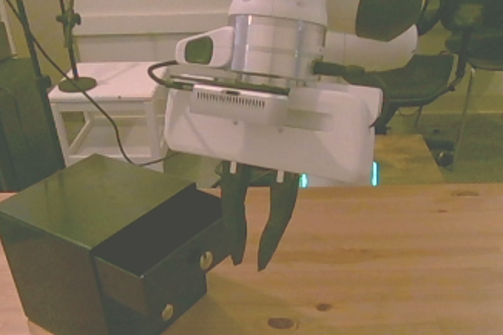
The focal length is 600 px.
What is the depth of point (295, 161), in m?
0.523
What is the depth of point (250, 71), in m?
0.500
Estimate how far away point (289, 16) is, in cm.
48.6
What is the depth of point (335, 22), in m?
0.575
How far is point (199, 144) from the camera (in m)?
0.564
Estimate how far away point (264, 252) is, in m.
0.560
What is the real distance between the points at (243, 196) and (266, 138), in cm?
6.7
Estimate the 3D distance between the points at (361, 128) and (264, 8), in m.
0.125
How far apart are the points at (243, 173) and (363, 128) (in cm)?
12.5
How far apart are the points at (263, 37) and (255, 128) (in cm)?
8.0
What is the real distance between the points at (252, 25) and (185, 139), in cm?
12.9
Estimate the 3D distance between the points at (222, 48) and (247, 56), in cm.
2.8
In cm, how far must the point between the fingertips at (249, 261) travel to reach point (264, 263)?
2.5
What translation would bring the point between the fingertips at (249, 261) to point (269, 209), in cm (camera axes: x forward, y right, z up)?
-3.2, 1.8, 4.9
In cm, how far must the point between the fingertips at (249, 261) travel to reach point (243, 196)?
6.3
